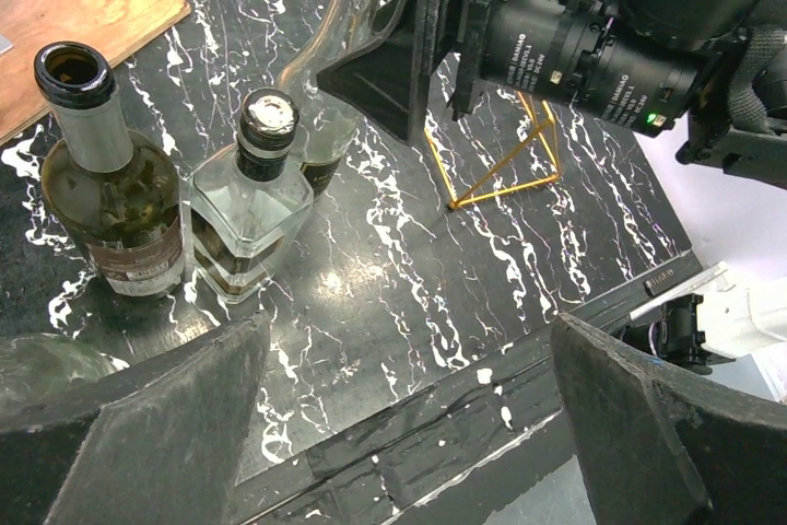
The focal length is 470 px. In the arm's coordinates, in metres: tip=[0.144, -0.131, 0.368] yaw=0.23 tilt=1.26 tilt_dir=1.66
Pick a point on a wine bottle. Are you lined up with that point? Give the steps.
Wine bottle: at (251, 190)
Spot straight below the gripper: (261, 400)
Offset right in the image ≈ -0.044 m
Offset up in the image ≈ 0.110 m
Image right, in the arm's axes = (cos(yaw), sin(yaw)) = (cos(0.23), sin(0.23)) = (0.974, 0.228)
Image up, in the arm's axes = (-sin(yaw), cos(yaw)) = (-0.228, 0.974)
Move = offset right * image right + offset up * image up = -0.044 * (0.974, 0.228) + 0.110 * (-0.228, 0.974) = (-0.068, 0.097) m
Goal = tip + move = (0.144, -0.131) + (-0.068, 0.097) = (0.076, -0.034) m
Distance to move = sqrt((-0.068)^2 + 0.097^2) = 0.118 m
Lined up (within 0.02 m)? 0.118 >= 0.02, so no
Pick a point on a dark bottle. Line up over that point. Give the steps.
Dark bottle: at (109, 179)
Spot straight below the gripper: (261, 400)
Offset right in the image ≈ -0.120 m
Offset up in the image ≈ 0.101 m
Image right, in the arm's axes = (cos(yaw), sin(yaw)) = (cos(0.23), sin(0.23)) = (0.974, 0.228)
Image up, in the arm's axes = (-sin(yaw), cos(yaw)) = (-0.228, 0.974)
Move = offset right * image right + offset up * image up = -0.120 * (0.974, 0.228) + 0.101 * (-0.228, 0.974) = (-0.140, 0.071) m
Goal = tip + move = (0.144, -0.131) + (-0.140, 0.071) = (0.004, -0.060) m
Distance to move = sqrt((-0.140)^2 + 0.071^2) = 0.157 m
Already lined up (within 0.02 m)? 0.157 >= 0.02, so no
